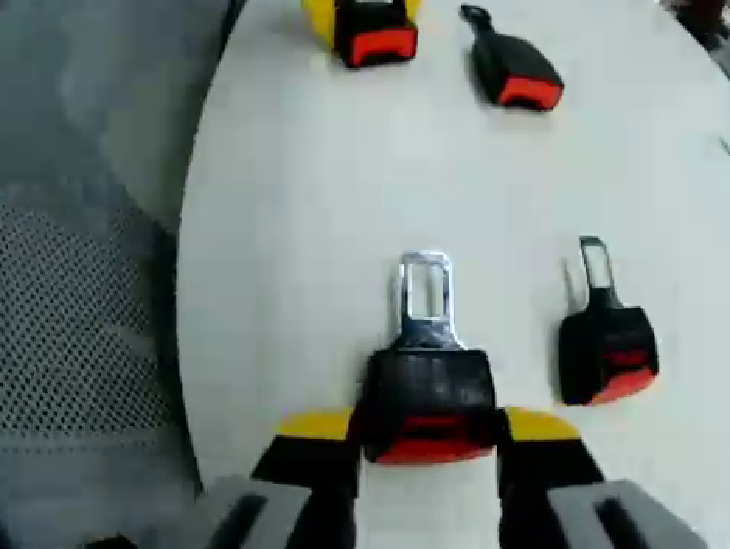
Which is farther out, the surface at (x=671, y=445) or the surface at (x=288, y=447)?

surface at (x=671, y=445)

How far from the camera would you say the surface at (x=490, y=510) is in millimeters? Just the number.

146

i need the depth for the surface at (x=479, y=515)
(in millimeters) Just the number.

145

Please report the distance between the lens and the surface at (x=424, y=534). (in millimeters) Just the number.

141

In three-dimensional space, how far apart are the surface at (x=671, y=445) and the surface at (x=462, y=496) in millimeters? Just the number.

165

The surface at (x=479, y=515) to the surface at (x=490, y=510), how far in millimeters? Just the number.

7

I need the actual distance from the surface at (x=424, y=534) to the surface at (x=376, y=528), not the on-screen one. (in millimeters) Just the number.

28

